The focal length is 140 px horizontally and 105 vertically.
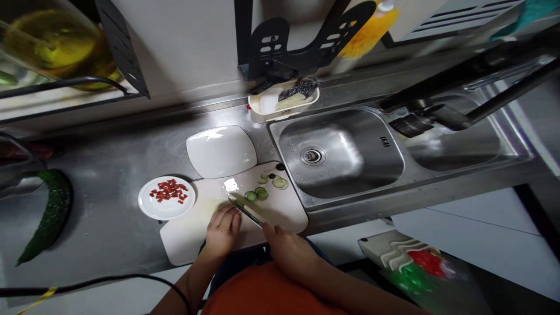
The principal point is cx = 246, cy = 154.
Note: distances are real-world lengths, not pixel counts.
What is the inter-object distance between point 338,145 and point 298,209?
16.45 inches

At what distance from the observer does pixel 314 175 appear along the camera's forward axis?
595 millimetres

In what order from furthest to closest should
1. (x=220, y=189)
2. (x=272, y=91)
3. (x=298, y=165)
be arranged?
(x=298, y=165)
(x=220, y=189)
(x=272, y=91)

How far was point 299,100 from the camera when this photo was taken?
347 millimetres

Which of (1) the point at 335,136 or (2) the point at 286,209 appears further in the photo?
(1) the point at 335,136

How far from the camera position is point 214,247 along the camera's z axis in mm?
287

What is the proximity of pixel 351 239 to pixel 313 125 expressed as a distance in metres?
1.498

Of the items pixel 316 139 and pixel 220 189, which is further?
pixel 316 139

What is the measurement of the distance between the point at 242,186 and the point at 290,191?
0.440 feet

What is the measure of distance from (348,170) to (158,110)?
0.745 meters

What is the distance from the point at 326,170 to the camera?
1.974ft

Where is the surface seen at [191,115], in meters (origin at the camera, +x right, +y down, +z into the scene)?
(-0.161, -0.151, 0.406)

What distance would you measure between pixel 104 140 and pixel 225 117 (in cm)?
37.0

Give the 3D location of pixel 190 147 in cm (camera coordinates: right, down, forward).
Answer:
(-15.8, -2.8, 39.1)

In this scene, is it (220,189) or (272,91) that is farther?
(220,189)

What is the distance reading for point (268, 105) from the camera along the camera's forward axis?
0.369m

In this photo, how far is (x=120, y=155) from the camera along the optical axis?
1.356ft

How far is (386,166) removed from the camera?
488mm

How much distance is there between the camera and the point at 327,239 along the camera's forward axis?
1217 millimetres

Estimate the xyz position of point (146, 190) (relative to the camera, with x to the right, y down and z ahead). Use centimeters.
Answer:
(-26.6, 12.6, 37.1)

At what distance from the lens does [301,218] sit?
37.8 centimetres

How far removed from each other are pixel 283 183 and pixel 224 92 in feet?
1.183

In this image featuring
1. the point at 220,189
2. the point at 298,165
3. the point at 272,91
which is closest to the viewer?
the point at 272,91
